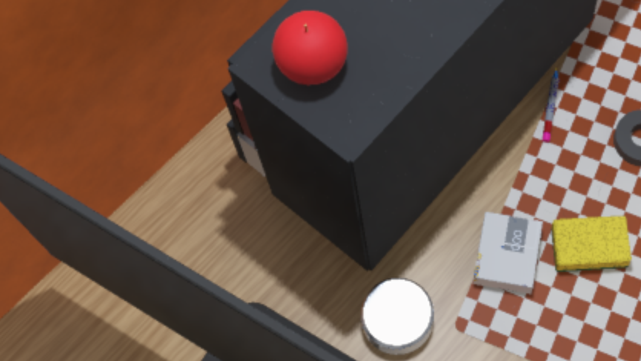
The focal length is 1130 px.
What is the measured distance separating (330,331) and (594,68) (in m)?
0.484

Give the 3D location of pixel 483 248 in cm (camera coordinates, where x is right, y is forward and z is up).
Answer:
(19.5, 134.6, -8.1)

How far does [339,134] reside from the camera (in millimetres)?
1081

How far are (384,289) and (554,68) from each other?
0.381 meters

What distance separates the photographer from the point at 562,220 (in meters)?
1.348

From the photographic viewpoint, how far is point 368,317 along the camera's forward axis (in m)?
1.322

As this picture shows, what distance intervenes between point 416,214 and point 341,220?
0.468 ft

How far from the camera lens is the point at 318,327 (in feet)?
4.461

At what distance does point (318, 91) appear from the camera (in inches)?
43.33

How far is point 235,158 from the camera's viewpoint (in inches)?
57.21

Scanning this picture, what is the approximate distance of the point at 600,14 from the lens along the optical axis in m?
1.483

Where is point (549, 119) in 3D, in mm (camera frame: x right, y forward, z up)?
(291, 1421, 78)

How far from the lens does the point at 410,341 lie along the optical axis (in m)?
1.307
